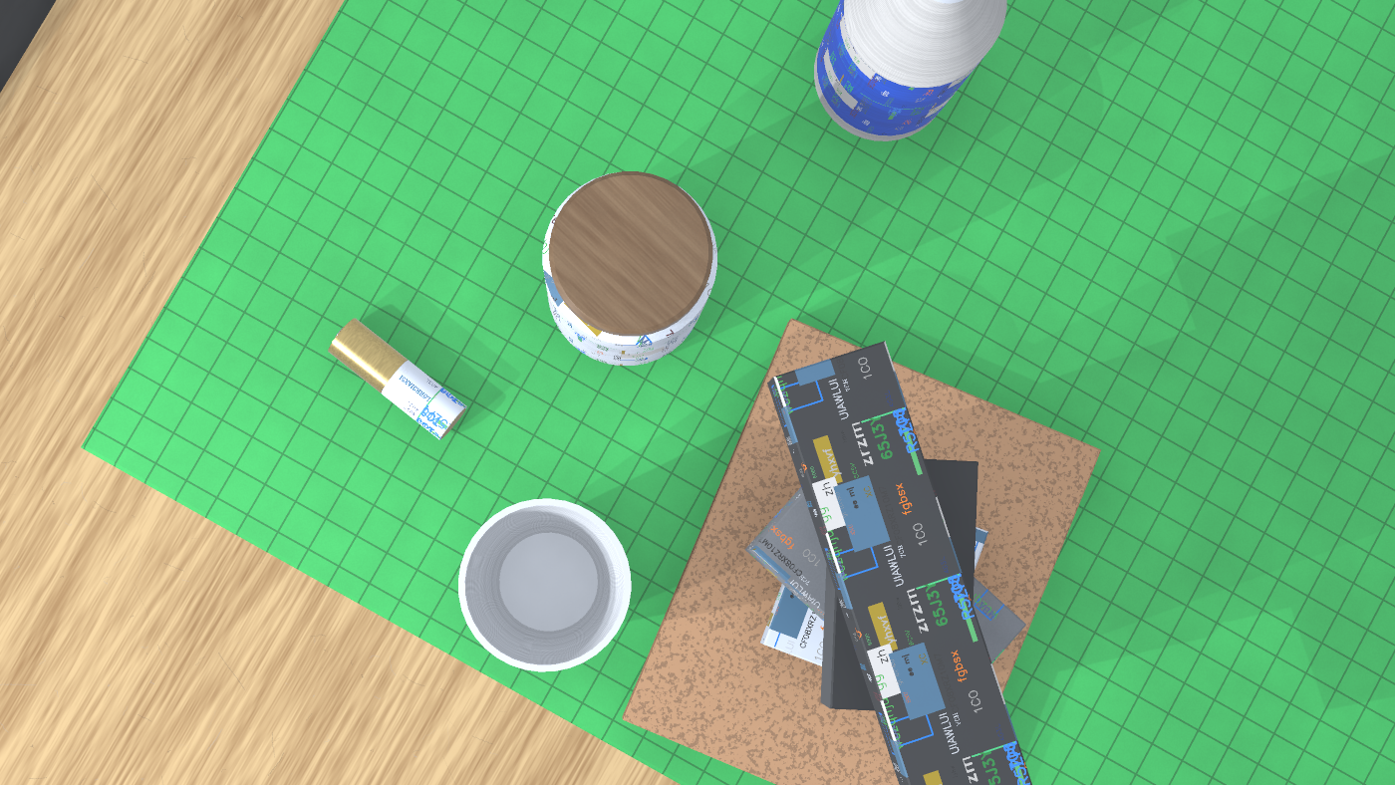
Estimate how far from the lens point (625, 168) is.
1076 mm
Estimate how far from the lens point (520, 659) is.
964 mm
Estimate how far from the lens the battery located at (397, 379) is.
1042 mm
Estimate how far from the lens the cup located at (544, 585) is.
1055 mm
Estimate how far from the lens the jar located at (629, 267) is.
936 mm
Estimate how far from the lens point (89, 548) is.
1671 mm
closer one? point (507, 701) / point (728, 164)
point (728, 164)
